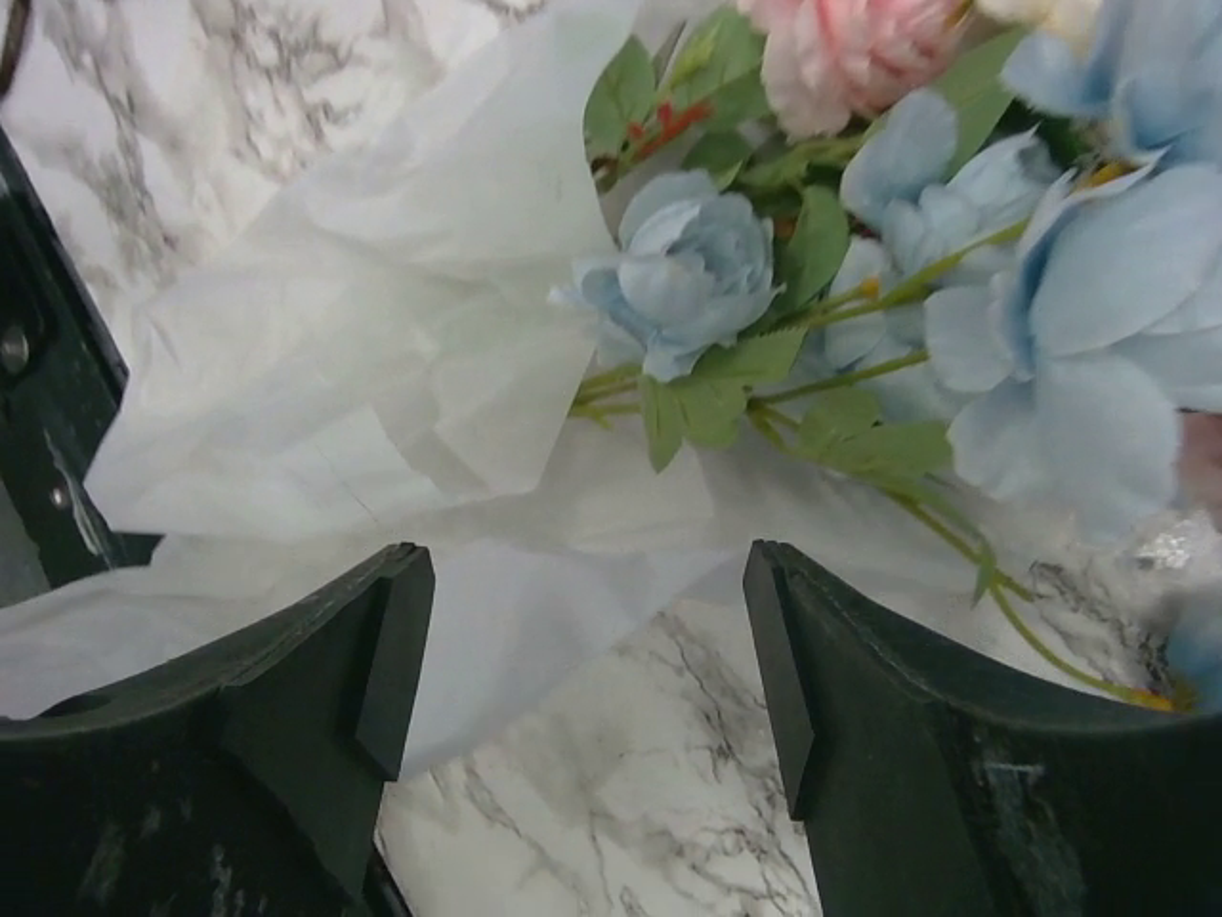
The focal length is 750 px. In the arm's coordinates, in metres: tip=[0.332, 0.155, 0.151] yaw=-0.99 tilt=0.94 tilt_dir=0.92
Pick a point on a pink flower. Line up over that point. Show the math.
Pink flower: at (842, 58)
Where the gripper would land: (760, 516)
Error right in the picture ~ 0.041 m
Error up in the picture ~ 0.126 m
Picture right, in the arm's axes = (cos(yaw), sin(yaw)) = (cos(-0.99), sin(-0.99)) = (0.549, -0.836)
Picture up, in the arm's axes = (-sin(yaw), cos(yaw)) = (0.836, 0.549)
Move = error right * picture right + error up * picture up = 0.041 * (0.549, -0.836) + 0.126 * (0.836, 0.549) = (0.128, 0.035) m
Target = tip + move = (0.332, 0.155) + (0.128, 0.035) = (0.460, 0.190) m
Distance to move = sqrt(0.128**2 + 0.035**2) = 0.133 m
Lined up before the move (within 0.02 m)? 0.133 >= 0.02, so no
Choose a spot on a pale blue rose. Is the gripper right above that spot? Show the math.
Pale blue rose: at (1079, 352)
Where the gripper would land: (760, 516)
Error right in the picture ~ 0.086 m
Error up in the picture ~ 0.037 m
Picture right, in the arm's axes = (cos(yaw), sin(yaw)) = (cos(-0.99), sin(-0.99)) = (0.549, -0.836)
Picture up, in the arm's axes = (-sin(yaw), cos(yaw)) = (0.836, 0.549)
Move = error right * picture right + error up * picture up = 0.086 * (0.549, -0.836) + 0.037 * (0.836, 0.549) = (0.078, -0.052) m
Target = tip + move = (0.332, 0.155) + (0.078, -0.052) = (0.410, 0.103) m
Distance to move = sqrt(0.078**2 + (-0.052)**2) = 0.094 m
Lined up (within 0.02 m)? 0.094 >= 0.02, so no
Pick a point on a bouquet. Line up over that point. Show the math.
Bouquet: at (850, 281)
Where the gripper would land: (760, 516)
Error right in the picture ~ 0.041 m
Error up in the picture ~ 0.069 m
Picture right, in the arm's axes = (cos(yaw), sin(yaw)) = (cos(-0.99), sin(-0.99)) = (0.549, -0.836)
Picture up, in the arm's axes = (-sin(yaw), cos(yaw)) = (0.836, 0.549)
Move = error right * picture right + error up * picture up = 0.041 * (0.549, -0.836) + 0.069 * (0.836, 0.549) = (0.080, 0.004) m
Target = tip + move = (0.332, 0.155) + (0.080, 0.004) = (0.412, 0.159) m
Distance to move = sqrt(0.080**2 + 0.004**2) = 0.080 m
Lined up before the move (within 0.02 m)? 0.080 >= 0.02, so no
